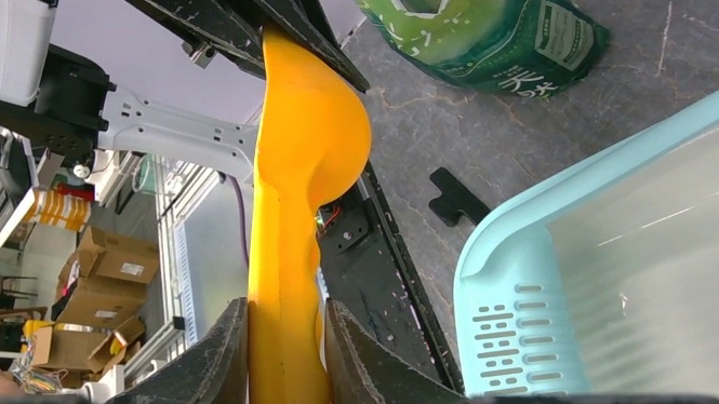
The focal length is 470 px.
Is the miss distance between the gripper's straight path and the scoop at (315, 125) greater than 4 centimeters? Answer yes or no. -> No
Is the gripper's fingertip position past the scoop at (315, 125) after moving 9 centimeters forward? Answer yes or no. -> Yes
